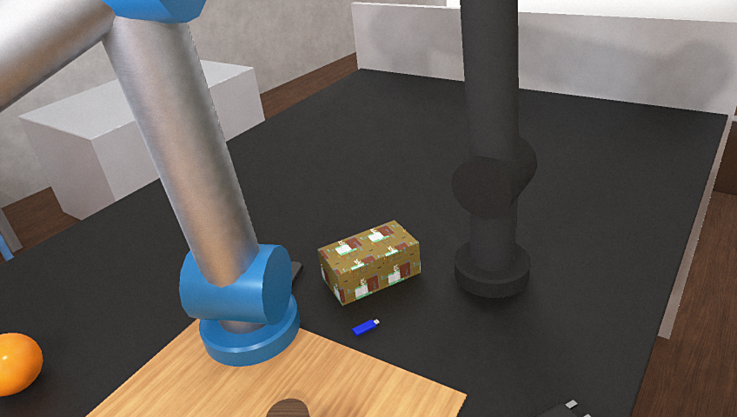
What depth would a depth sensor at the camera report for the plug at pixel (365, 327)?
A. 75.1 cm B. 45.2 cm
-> A
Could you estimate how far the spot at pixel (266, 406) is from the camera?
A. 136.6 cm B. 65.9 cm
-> B
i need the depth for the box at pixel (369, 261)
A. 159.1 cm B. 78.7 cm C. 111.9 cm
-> B
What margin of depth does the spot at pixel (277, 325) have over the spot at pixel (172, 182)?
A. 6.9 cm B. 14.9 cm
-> B
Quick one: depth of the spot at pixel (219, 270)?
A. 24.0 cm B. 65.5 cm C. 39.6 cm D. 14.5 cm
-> B
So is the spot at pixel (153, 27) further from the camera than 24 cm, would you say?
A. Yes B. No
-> A
